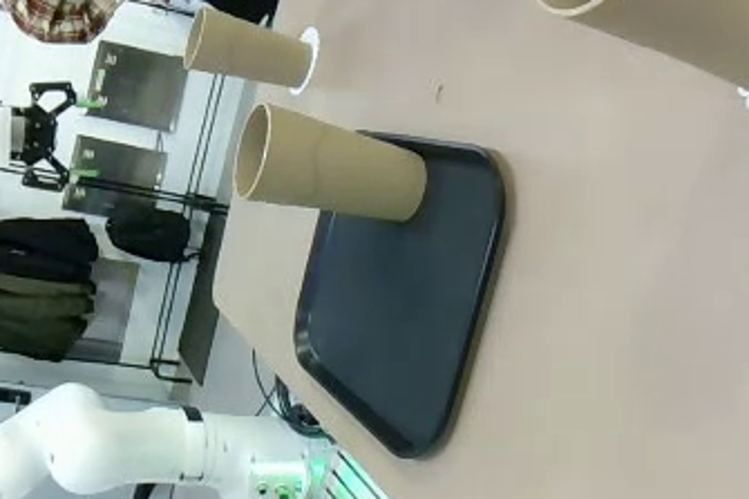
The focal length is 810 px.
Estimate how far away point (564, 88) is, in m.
0.553
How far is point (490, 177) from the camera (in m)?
0.623
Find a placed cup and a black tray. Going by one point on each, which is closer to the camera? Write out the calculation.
Placed cup: at (305, 162), depth ≈ 66.0 cm
Black tray: at (394, 292), depth ≈ 74.5 cm
Compare the depths: 66.0 < 74.5
Answer: placed cup
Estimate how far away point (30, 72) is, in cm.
408.8
